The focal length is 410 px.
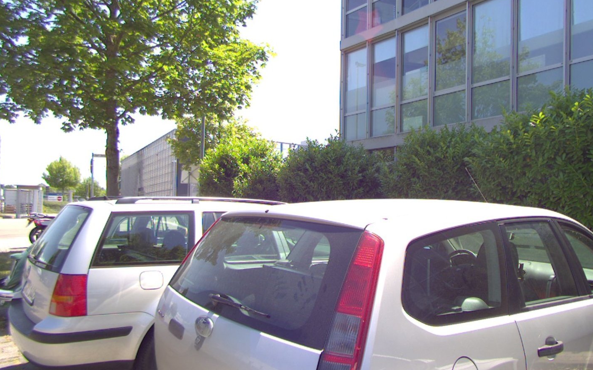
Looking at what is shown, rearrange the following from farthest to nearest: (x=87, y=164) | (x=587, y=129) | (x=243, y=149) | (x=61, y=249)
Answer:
(x=87, y=164), (x=243, y=149), (x=587, y=129), (x=61, y=249)

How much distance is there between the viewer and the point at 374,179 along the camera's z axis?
32.9 feet

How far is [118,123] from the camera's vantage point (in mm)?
9664

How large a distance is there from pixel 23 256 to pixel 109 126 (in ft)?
22.0

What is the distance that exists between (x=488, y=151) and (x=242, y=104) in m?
6.25

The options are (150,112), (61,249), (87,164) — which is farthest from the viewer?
(87,164)

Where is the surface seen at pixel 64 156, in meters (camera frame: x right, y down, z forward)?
(-43.67, -5.16, 79.28)

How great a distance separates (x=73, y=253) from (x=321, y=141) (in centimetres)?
846

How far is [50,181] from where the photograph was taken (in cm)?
7606

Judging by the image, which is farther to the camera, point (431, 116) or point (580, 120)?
point (431, 116)

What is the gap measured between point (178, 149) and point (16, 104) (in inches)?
383

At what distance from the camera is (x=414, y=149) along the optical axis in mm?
8699

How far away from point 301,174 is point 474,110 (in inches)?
205

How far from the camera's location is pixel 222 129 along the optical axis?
1989cm

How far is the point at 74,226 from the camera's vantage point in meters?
2.96

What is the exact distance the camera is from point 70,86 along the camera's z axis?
351 inches

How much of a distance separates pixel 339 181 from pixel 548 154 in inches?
180

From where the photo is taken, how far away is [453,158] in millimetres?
7858

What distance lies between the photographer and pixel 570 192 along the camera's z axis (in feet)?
18.7

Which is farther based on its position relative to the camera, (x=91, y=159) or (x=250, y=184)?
(x=91, y=159)

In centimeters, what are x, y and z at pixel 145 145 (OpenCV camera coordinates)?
(-1994, -498, 5530)

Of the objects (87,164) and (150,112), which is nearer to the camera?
(150,112)

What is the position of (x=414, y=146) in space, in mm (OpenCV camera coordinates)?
(2454, -760, 8512)
